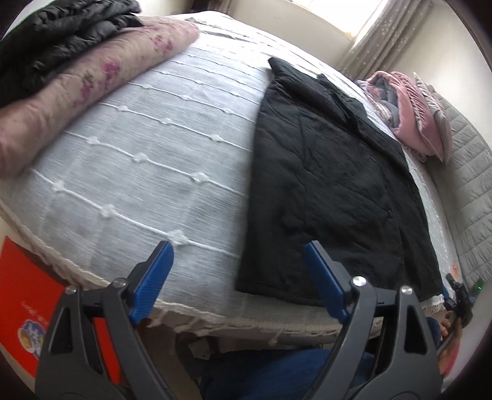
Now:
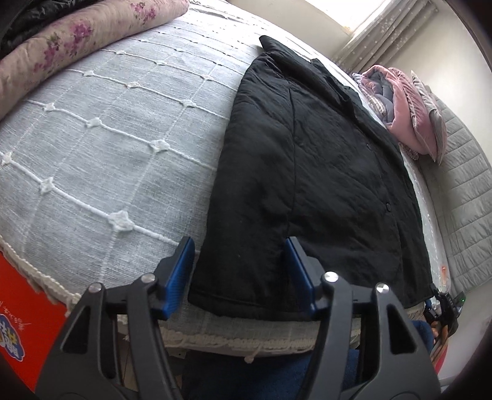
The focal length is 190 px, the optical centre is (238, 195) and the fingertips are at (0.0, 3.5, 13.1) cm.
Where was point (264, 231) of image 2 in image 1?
[284, 240]
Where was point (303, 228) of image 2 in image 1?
[312, 237]
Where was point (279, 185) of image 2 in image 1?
[293, 206]
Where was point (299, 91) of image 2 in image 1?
[307, 116]
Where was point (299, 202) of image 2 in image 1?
[308, 217]
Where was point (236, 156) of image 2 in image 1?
[262, 188]
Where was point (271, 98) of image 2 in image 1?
[284, 129]
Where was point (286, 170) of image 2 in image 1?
[299, 194]
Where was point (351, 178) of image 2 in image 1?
[353, 192]
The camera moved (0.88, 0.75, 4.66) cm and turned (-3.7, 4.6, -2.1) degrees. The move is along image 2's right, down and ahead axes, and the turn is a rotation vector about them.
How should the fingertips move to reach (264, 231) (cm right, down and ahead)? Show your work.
Same point in image 1: (284, 240)
Lens distortion: small
With the camera's turn undone = (284, 240) rotated by (3.7, -4.6, 2.1) degrees = (266, 228)
Disparity in y = 228 − 231 = -3 px, too small to triangulate
Depth by eye ≈ 12.0 cm
Right of the camera = (x − centre x) × depth ÷ focal length = (264 − 238) × 12.0 ÷ 190 = 1.6 cm
Down from the camera = (y − centre y) × depth ÷ focal length = (231 − 195) × 12.0 ÷ 190 = 2.3 cm
From the fingertips = (right, down, depth) − fingertips = (1.6, 2.3, 12.0) − (0.0, 3.5, 13.1) = (1.6, -1.2, -1.1) cm
Between the fingers? maybe
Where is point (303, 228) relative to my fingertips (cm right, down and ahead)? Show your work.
Same point in image 1: (312, 237)
Lens distortion: too large to triangulate
Depth by eye ≈ 14.0 cm
Right of the camera ≈ 5.1 cm
Down from the camera ≈ 2.6 cm
From the fingertips = (right, down, depth) − fingertips = (5.1, 2.6, 14.0) − (0.0, 3.5, 13.1) = (5.1, -0.9, 0.9) cm
Between the fingers? no
